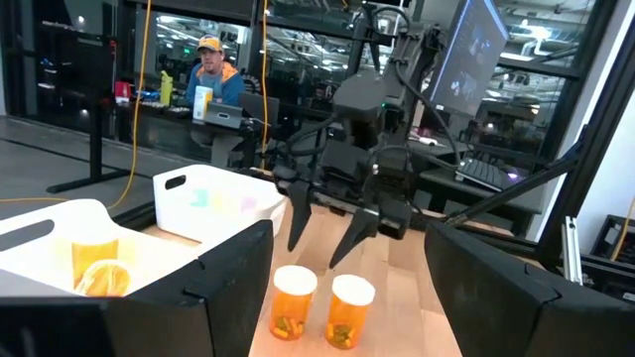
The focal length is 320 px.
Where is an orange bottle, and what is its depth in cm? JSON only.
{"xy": [294, 278], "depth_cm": 34.5}
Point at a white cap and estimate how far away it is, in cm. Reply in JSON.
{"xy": [353, 289], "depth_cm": 34.8}
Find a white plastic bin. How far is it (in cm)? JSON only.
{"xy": [219, 199], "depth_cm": 60.3}
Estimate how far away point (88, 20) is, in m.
3.61
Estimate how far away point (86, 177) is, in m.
2.92
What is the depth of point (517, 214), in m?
0.96
